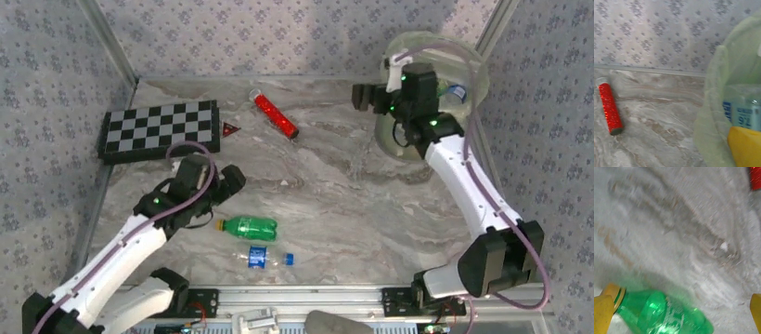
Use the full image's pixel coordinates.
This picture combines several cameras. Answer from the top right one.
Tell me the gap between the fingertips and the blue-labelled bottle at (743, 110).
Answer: 14.2 centimeters
